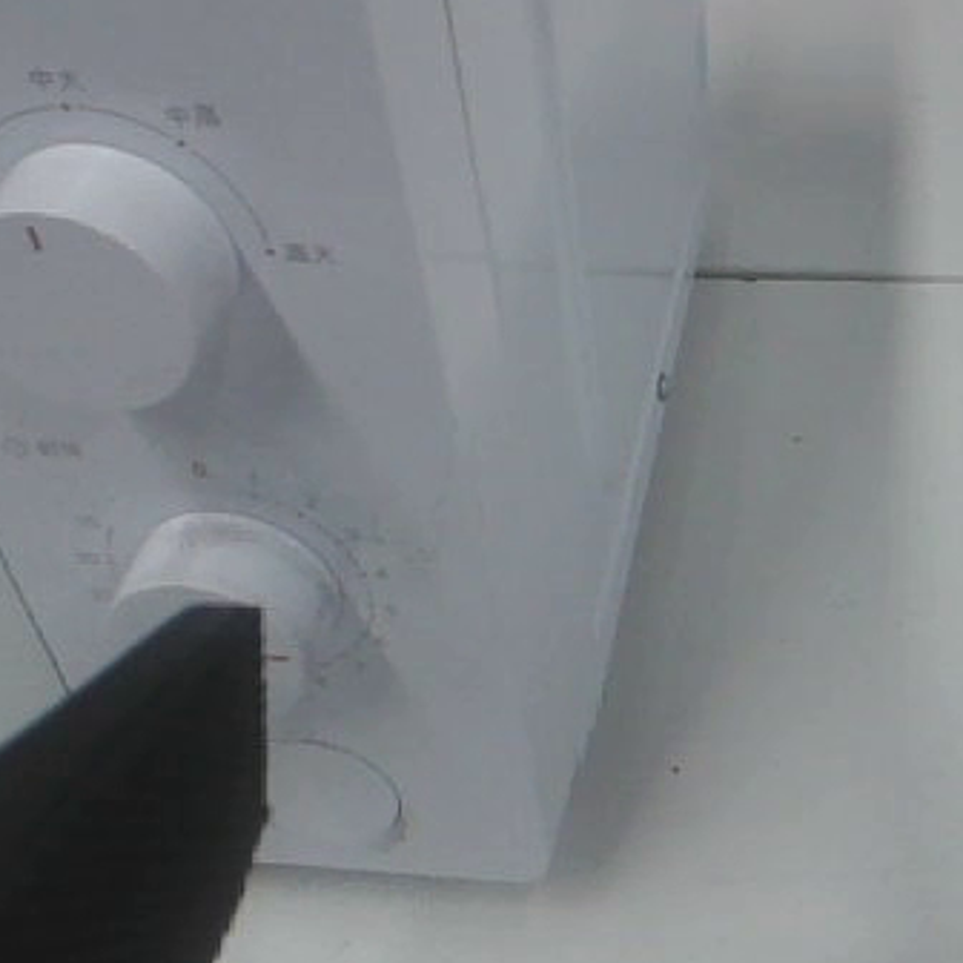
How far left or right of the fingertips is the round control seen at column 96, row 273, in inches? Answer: left 3.1 in
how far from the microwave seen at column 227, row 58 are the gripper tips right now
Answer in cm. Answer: about 12.3 cm
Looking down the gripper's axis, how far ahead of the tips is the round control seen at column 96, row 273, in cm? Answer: about 9.6 cm
